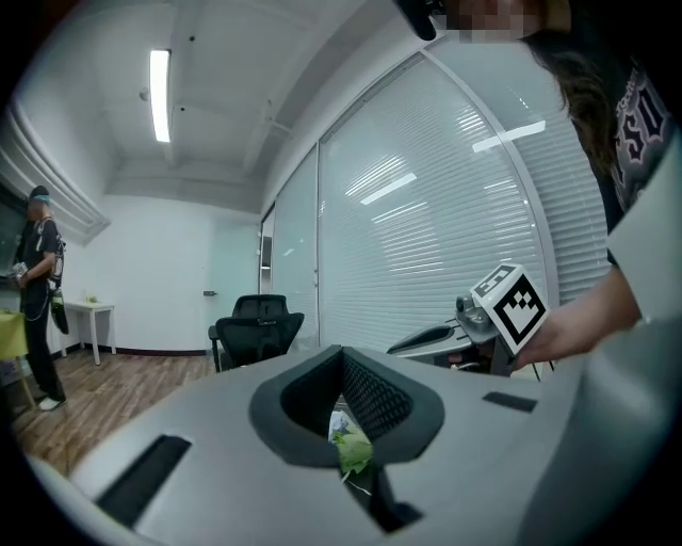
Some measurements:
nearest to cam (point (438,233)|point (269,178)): Point (438,233).
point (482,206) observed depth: 397 millimeters.
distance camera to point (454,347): 132 millimeters.
